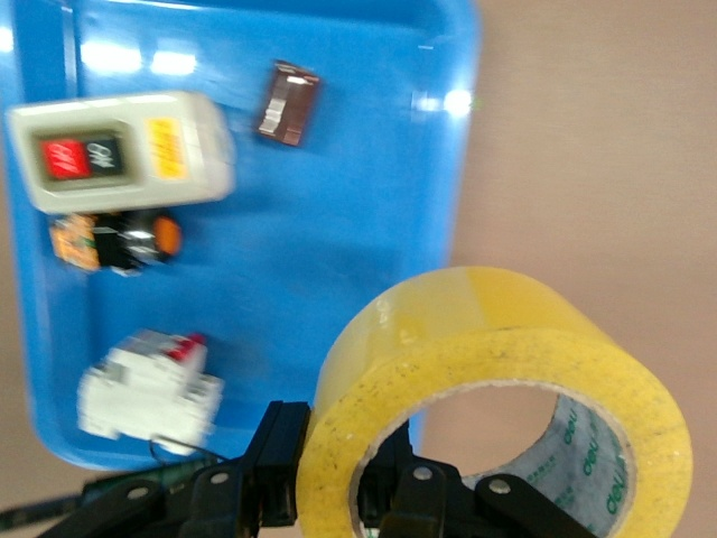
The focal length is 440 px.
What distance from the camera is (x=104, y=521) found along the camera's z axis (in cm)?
8.9

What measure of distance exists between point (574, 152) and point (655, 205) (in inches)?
2.57

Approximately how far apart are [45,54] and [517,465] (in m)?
0.326

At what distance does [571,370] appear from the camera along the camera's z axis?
0.100 m

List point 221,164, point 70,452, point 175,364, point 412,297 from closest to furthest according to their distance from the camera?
point 412,297 < point 221,164 < point 175,364 < point 70,452

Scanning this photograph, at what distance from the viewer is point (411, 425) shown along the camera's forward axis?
0.953 ft

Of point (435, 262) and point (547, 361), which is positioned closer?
point (547, 361)

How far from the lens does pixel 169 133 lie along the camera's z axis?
8.78 inches

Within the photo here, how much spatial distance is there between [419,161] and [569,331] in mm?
191

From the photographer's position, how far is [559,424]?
156 mm

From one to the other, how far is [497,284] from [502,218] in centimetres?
17.3

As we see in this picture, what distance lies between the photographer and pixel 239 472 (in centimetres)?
10.1

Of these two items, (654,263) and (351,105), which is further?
(654,263)

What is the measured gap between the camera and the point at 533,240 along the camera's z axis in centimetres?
28.5

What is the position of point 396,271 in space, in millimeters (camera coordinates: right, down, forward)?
(23, -1, 292)

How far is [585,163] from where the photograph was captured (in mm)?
271

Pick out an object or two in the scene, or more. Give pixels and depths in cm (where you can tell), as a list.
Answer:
- tape roll [493, 392]
- grey push-button box [118, 150]: 22.4 cm
- blue tray [370, 224]: 28.4 cm

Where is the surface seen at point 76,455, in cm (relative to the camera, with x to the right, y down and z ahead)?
(-19.9, 12.7, 30.1)
